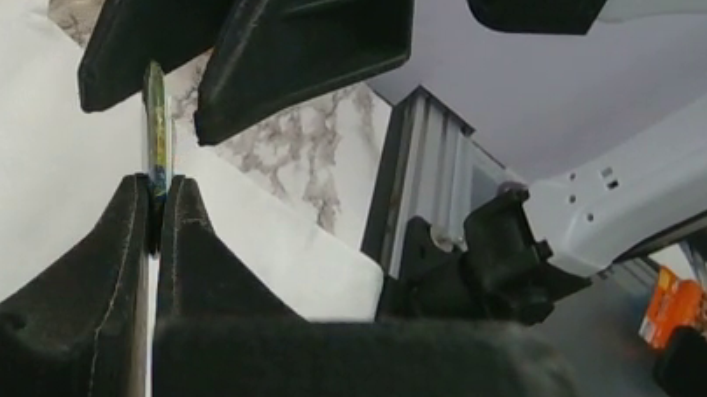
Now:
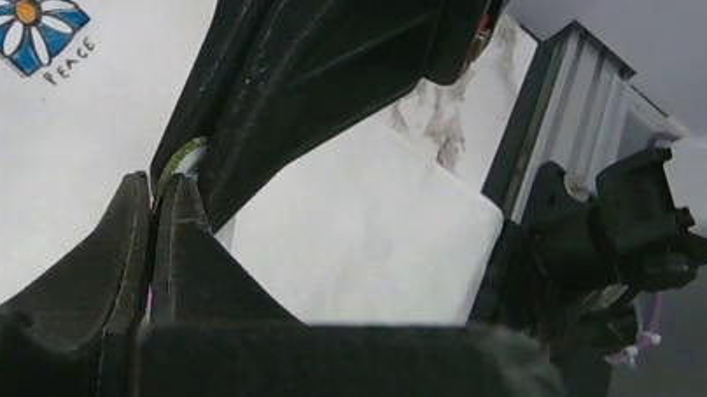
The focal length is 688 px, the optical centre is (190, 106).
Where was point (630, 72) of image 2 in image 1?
[470, 130]
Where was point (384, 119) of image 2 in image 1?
[265, 186]
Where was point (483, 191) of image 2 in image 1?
[362, 249]
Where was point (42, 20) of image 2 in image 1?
out of view
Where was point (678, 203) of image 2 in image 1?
[537, 237]
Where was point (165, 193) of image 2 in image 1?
on the gripper
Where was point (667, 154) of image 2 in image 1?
[525, 195]
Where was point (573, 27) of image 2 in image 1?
[419, 91]
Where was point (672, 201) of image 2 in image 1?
[532, 236]
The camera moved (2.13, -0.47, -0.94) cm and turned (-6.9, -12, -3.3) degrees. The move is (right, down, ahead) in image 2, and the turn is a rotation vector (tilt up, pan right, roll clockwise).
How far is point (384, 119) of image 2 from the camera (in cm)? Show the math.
In image 1: (265, 186)
Lens distortion: small
Without the rotation = (265, 186) rotated by (6.9, 12, 3.3) degrees = (413, 113)
Parallax in x = 413 − 384 = 29 px
Pixels from centre = 413 − 190 = 223 px
Depth = (focal length × move right − pixels from centre × move ahead) ÷ parallax = (688 × 2.13 − 223 × (-0.94)) ÷ 29 = (1465.44 − (-209.62)) ÷ 29 = 1675.06 ÷ 29 = 57.8 cm
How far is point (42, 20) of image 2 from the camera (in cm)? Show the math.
In image 1: out of view, so can't triangulate
Depth by eye ≈ 48.2 cm
